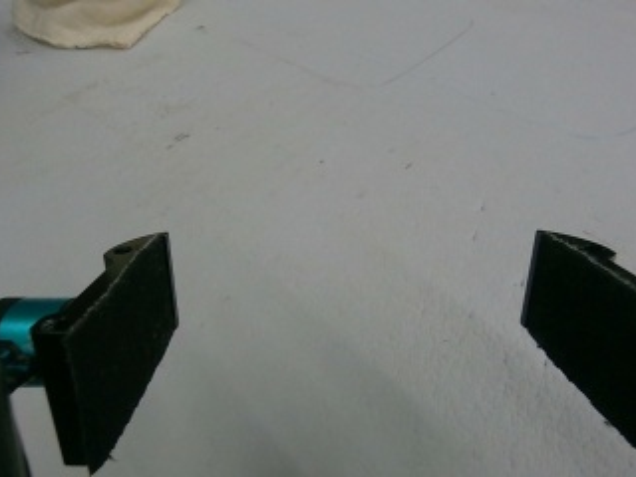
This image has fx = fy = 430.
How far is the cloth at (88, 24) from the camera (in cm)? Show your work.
Real size ≈ 11.4 cm
Endpoints: (14, 24), (156, 24)
Size in the image = 156 − 14 = 142 px
Depth = focal length × real size / size in the image = 430 × 11.4 / 142 = 34.5 cm
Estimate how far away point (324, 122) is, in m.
0.247
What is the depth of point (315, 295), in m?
0.171
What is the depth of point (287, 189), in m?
0.211
